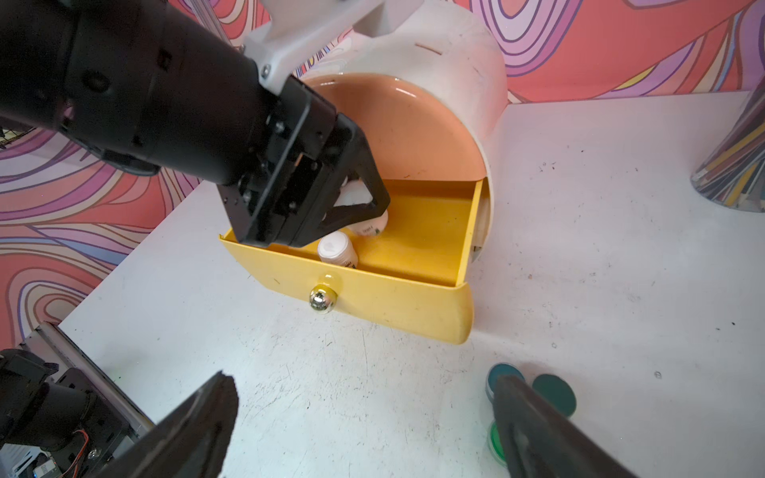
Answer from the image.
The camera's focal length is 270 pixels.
Query: How far is it from the fingertips to the cream chest at pixel x=456, y=62? Reply in plain English.
Result: 218 millimeters, roughly.
Query: What advance is still needed to bring the fingertips level with the pulled-out yellow drawer at pixel x=393, y=297? Reply in plain English.
Result: 90 millimeters.
Query: Are you pointing at the gold knob at pixel x=322, y=299 closely enough that the miss is under 30 millimeters? Yes or no?
Result: no
Query: Checking alignment with the pulled-out yellow drawer at pixel x=393, y=297: does the arm go left or right? Reply in plain English.
Result: It's right for the pulled-out yellow drawer at pixel x=393, y=297.
Query: Determine if the end effector, advanced 50 millimeters along its pointing direction, would still be short of the gold knob at pixel x=322, y=299. Yes or no?
Result: yes
